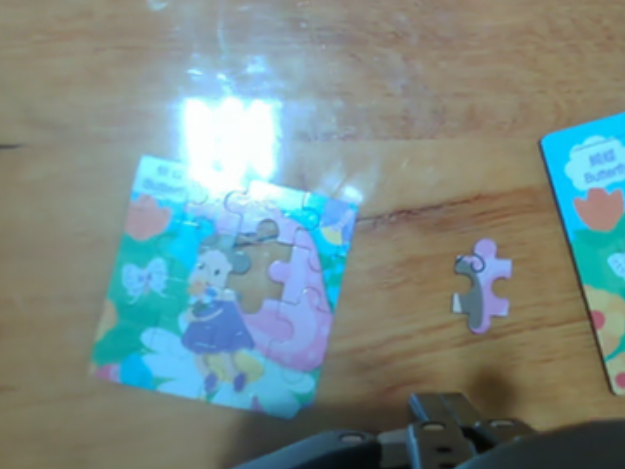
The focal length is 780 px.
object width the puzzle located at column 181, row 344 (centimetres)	11.8
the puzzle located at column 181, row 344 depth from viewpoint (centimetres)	41.9
